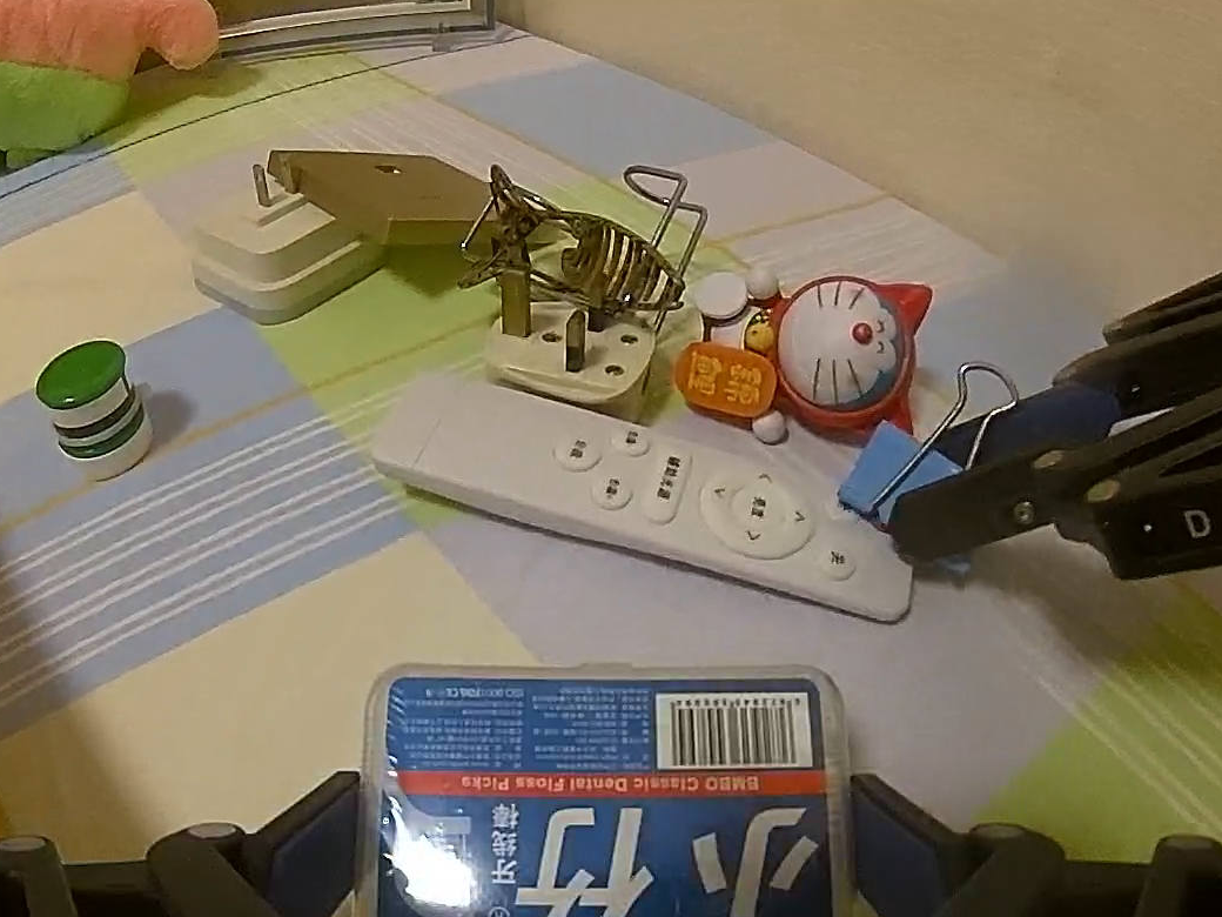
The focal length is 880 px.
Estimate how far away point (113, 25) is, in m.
0.36
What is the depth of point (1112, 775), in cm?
19.4
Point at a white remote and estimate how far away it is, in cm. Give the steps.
Location: (498, 449)
Opposite edges: (384, 418), (901, 559)
Size in pixels = sqrt((901 - 384)^2 + (559 - 418)^2) = 536 px
Real size ≈ 14.5 cm
Distance = focal length * real size / size in pixels = 880 * 14.5 / 536 = 23.8 cm
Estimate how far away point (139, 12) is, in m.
0.37
